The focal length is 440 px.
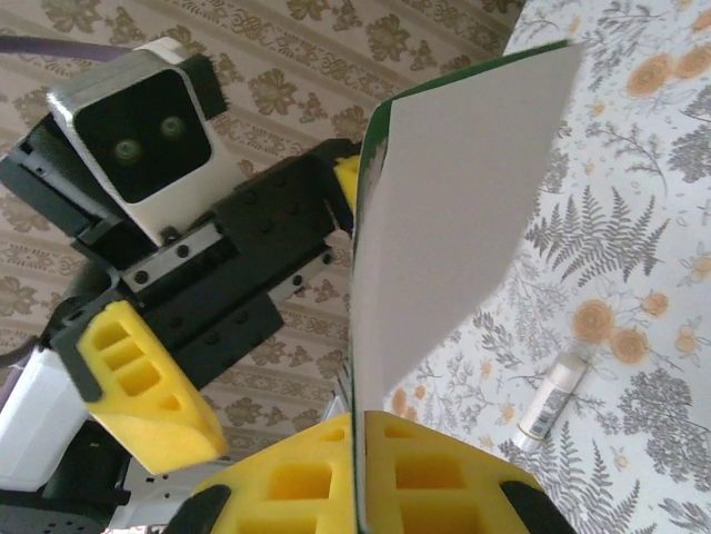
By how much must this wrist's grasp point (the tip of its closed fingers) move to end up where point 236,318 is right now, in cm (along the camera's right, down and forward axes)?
(-5.9, -1.1, 11.0)

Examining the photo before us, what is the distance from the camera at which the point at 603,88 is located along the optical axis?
45.2 centimetres

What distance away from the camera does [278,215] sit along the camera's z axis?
7.97 inches

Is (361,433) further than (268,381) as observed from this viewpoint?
No

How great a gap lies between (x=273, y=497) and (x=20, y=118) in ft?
2.34

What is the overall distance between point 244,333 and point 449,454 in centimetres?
15.2

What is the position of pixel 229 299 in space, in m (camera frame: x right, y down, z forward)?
(-0.060, 0.015, 0.202)

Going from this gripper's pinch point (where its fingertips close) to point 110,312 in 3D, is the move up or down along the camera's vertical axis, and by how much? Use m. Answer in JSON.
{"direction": "up", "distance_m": 0.020}

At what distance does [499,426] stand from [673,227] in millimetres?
252

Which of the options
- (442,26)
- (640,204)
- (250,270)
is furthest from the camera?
(442,26)

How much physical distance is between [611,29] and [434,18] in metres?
0.29

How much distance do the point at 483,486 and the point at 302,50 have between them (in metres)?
0.68

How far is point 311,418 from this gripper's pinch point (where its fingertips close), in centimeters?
84.5

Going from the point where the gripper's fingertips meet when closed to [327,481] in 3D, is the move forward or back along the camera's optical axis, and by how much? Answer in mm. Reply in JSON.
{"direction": "back", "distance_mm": 21}

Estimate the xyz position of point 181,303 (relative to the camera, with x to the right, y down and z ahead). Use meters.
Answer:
(-0.077, 0.016, 0.189)

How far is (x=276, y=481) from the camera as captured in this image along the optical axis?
0.07 metres

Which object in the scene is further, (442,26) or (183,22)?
(442,26)

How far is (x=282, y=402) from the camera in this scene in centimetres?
85.2

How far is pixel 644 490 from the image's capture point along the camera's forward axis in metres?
0.32

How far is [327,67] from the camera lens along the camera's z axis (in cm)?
65.6

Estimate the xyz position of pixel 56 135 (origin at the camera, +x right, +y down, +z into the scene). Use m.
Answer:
(-0.143, -0.062, 0.203)

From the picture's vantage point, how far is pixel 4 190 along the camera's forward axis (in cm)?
60.0

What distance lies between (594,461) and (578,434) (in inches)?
0.97

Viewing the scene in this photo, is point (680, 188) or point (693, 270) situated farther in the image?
point (680, 188)

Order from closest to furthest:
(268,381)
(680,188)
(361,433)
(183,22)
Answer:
(361,433) → (680,188) → (183,22) → (268,381)

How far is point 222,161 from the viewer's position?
187mm

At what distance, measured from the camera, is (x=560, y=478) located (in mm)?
378
